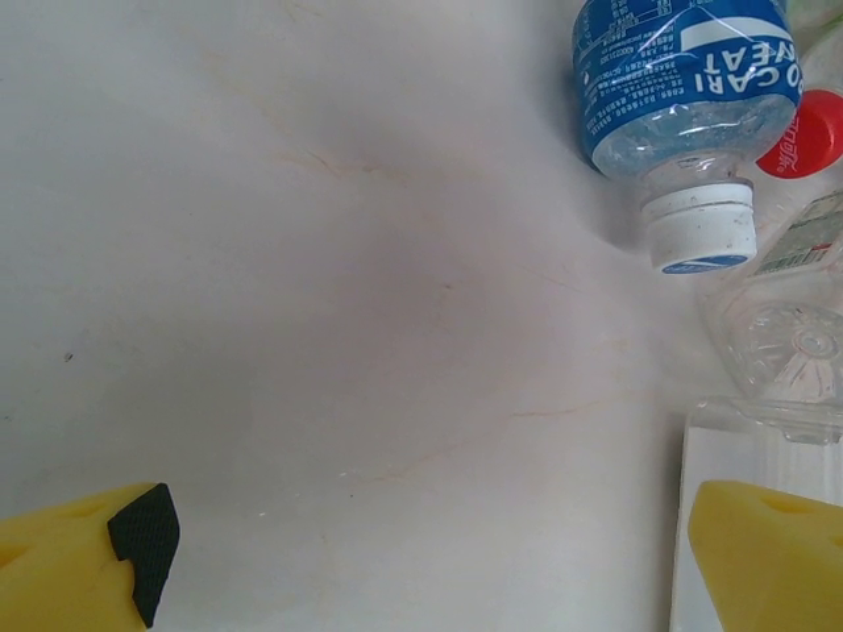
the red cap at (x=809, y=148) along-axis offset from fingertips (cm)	12.6
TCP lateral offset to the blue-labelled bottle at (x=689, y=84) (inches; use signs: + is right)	3.0
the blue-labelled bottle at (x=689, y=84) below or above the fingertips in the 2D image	above
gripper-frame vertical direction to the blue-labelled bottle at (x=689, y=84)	up
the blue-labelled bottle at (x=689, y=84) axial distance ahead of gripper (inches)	3.7
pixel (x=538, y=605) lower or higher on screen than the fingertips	lower
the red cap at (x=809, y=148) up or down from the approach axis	up
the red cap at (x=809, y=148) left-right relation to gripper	right
